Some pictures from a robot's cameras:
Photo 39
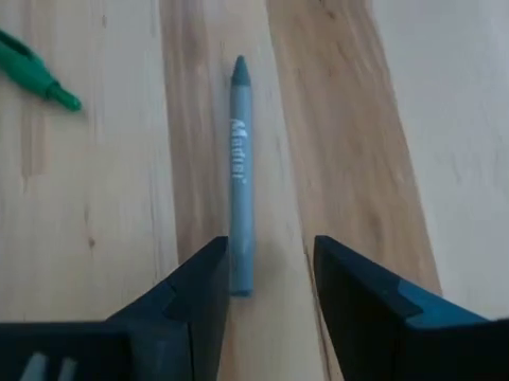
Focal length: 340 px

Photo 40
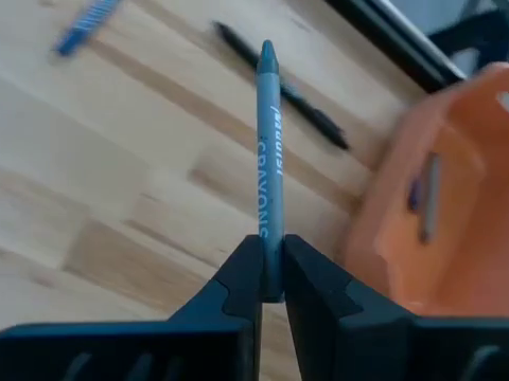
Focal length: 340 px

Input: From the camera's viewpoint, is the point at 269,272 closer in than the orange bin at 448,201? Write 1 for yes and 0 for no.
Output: 1
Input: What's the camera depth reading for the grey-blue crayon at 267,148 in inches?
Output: Approx. 3.9 inches.
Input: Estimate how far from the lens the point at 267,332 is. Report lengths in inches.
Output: Approx. 10.9 inches.
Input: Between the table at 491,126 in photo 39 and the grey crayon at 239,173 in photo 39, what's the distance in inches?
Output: Approx. 3.8 inches.
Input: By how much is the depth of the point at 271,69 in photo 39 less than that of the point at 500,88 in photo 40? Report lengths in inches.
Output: 6.8 inches.
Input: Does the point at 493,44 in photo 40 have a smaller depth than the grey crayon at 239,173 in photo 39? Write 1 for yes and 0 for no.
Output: 0
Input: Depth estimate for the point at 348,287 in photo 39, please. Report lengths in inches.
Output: Approx. 3.1 inches.
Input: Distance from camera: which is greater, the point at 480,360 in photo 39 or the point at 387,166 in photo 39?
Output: The point at 387,166 in photo 39.
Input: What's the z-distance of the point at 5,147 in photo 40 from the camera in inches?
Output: Approx. 8.0 inches.
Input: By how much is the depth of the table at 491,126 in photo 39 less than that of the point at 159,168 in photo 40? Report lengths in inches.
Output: 4.3 inches.
